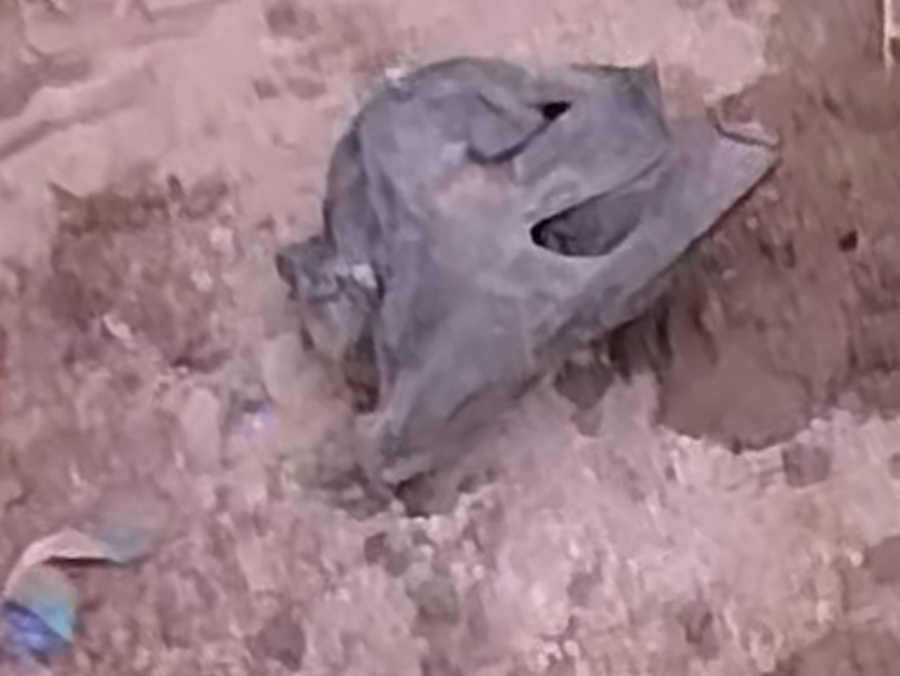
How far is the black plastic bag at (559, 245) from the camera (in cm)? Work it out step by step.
Opposite edges: (358, 461), (772, 138)
Actual span ~ 22.7 cm
Apparent span = sqrt((772 - 358)**2 + (461 - 138)**2) = 525 px
Focal length ~ 1690 px
Distance = focal length * actual span / apparent span = 1690 * 22.7 / 525 = 73.1 cm
